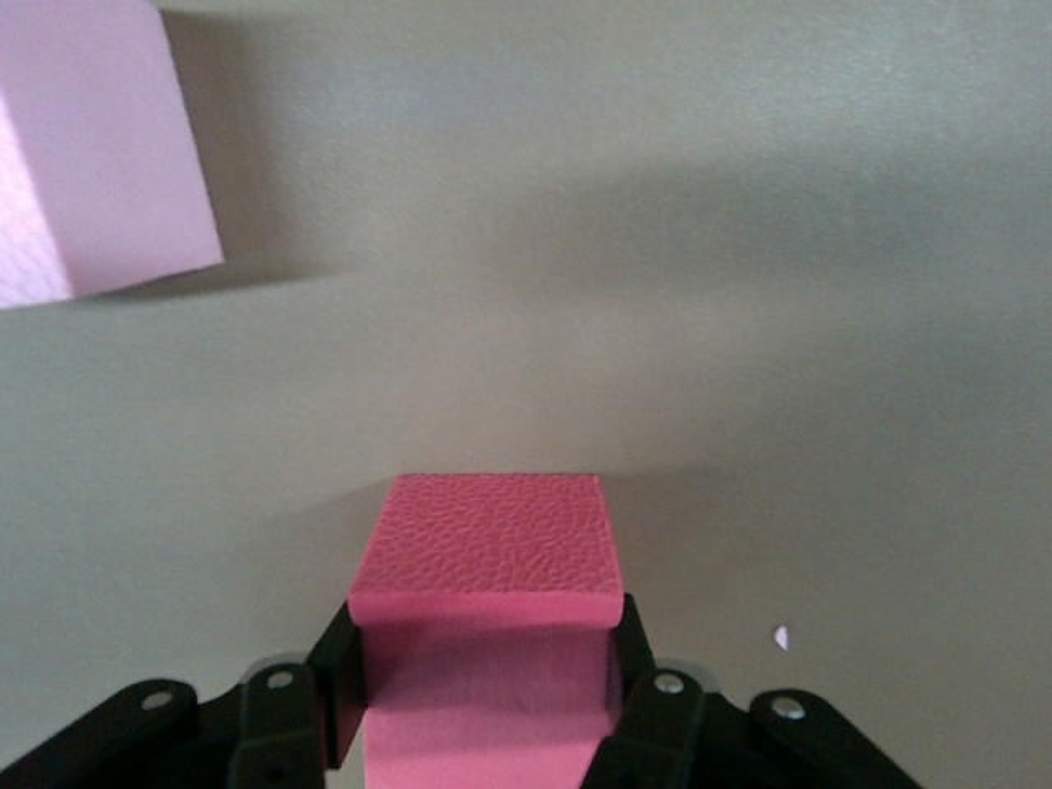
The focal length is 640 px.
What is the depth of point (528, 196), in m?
0.163
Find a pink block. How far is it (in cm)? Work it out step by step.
Position in the image: (487, 592)
Edge pixels: (364, 632), (607, 632)
Size in the image = 607 − 364 = 243 px
Real size ≈ 5.0 cm
Distance from the camera = focal length × real size / size in the image = 640 × 5.0 / 243 = 13.2 cm
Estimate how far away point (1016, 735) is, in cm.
21.8
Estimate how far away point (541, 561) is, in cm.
13.8
